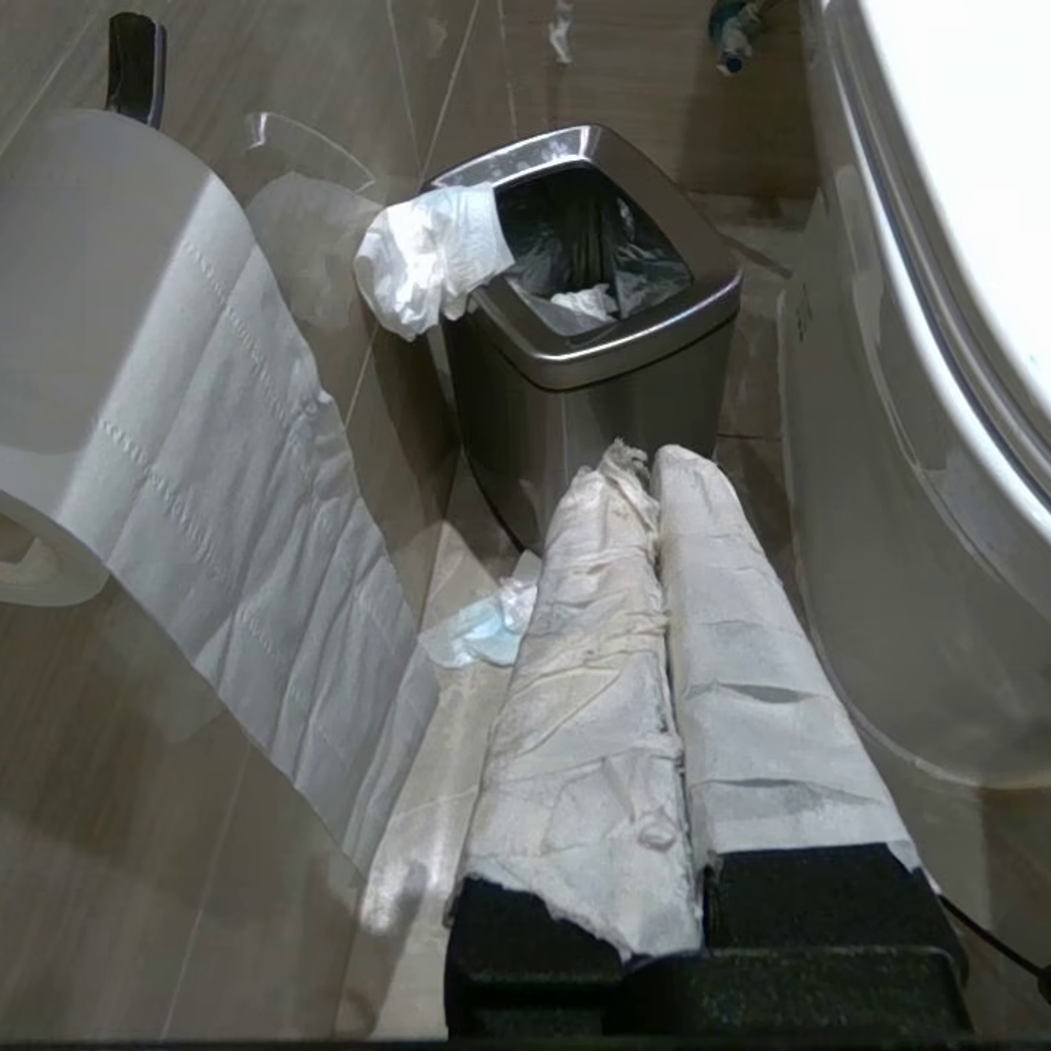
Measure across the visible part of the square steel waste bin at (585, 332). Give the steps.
Physical span ≈ 21.6 cm
Opposite edges: (448, 358), (738, 304)
Span in the image = √((738 - 448)² + (358 - 304)²) = 295 px
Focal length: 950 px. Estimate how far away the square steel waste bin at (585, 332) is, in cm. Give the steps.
Depth = focal length · physical span / span in the image = 950 · 21.6 / 295 = 69.6 cm
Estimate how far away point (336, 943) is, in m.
0.676
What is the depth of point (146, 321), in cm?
20.0
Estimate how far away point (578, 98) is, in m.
1.048
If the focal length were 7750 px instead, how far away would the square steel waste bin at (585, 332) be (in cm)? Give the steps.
Depth = focal length · physical span / span in the image = 7750 · 21.6 / 295 = 567.5 cm
